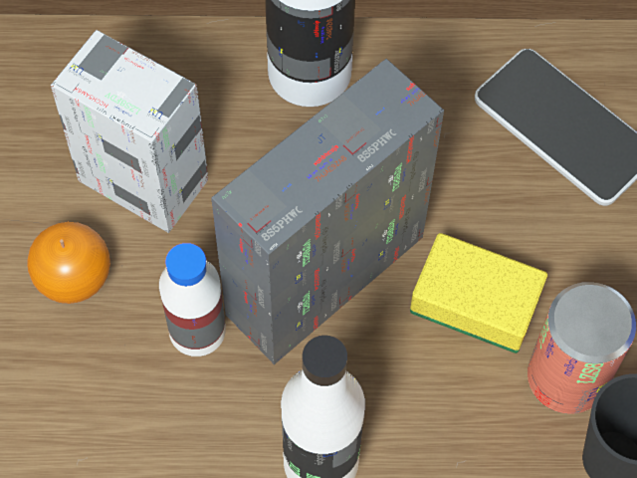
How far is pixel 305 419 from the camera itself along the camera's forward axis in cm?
103.0

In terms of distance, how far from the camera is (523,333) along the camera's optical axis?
118.8 cm

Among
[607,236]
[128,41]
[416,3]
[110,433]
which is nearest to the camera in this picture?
[110,433]

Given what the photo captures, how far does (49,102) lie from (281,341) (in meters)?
0.326

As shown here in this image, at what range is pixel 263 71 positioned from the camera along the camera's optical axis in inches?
52.73

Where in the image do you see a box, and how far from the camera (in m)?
(132, 129), 1.128 m

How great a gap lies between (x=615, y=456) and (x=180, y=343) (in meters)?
0.359

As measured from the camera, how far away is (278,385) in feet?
3.963

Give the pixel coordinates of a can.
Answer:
(580,347)

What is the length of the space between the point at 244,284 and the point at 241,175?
109mm

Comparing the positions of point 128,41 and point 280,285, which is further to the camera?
point 128,41

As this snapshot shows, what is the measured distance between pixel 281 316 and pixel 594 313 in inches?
9.37

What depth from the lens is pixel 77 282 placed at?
3.913 feet

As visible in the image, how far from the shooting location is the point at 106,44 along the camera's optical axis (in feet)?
3.812

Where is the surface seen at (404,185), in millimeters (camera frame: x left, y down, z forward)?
(-66, -41, 1132)

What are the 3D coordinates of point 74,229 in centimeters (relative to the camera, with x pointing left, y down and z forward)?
(19.9, -0.8, 120.4)

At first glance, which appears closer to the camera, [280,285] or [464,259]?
[280,285]

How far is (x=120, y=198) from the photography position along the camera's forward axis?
1.264 m

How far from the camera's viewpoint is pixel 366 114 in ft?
3.517
